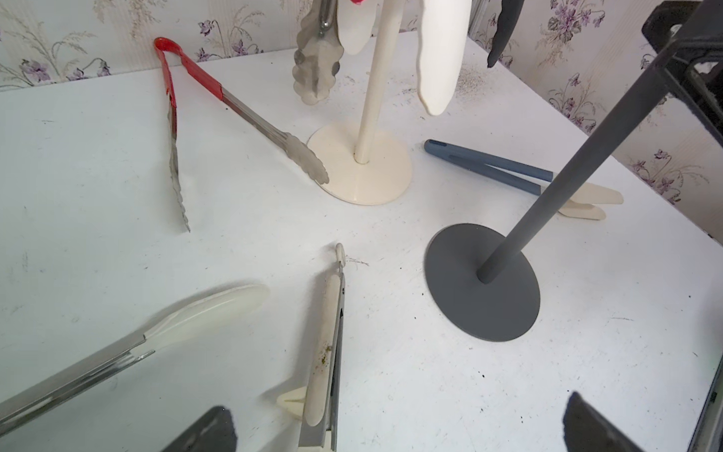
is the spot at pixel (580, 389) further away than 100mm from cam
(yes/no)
yes
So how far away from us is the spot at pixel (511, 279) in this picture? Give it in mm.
376mm from the camera.
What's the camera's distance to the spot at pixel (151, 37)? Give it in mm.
480mm.
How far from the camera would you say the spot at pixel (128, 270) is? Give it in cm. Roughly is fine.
Maybe 32cm.
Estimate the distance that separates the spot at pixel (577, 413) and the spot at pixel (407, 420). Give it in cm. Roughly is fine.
Around 23cm.
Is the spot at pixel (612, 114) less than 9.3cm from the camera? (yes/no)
no
